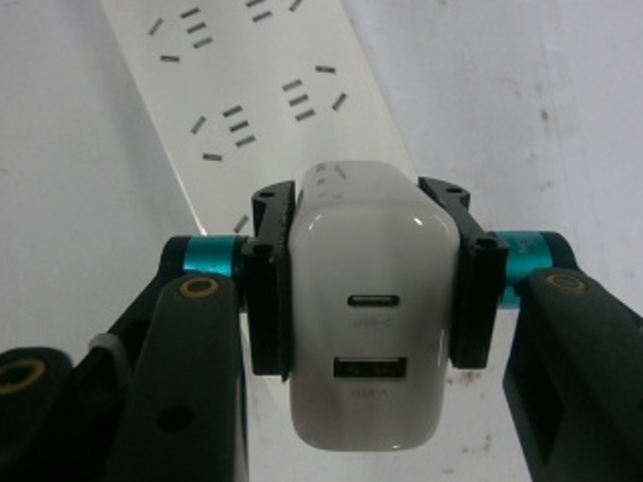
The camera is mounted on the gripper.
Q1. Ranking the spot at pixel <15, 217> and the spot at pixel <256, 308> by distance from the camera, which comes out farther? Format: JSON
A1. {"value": "spot at pixel <15, 217>"}

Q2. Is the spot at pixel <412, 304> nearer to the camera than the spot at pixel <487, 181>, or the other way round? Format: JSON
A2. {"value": "spot at pixel <412, 304>"}

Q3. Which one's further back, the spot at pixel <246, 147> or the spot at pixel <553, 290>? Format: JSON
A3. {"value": "spot at pixel <246, 147>"}

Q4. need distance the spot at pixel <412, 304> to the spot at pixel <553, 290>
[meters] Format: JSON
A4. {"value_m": 0.022}

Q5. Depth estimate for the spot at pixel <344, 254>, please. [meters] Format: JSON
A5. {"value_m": 0.063}

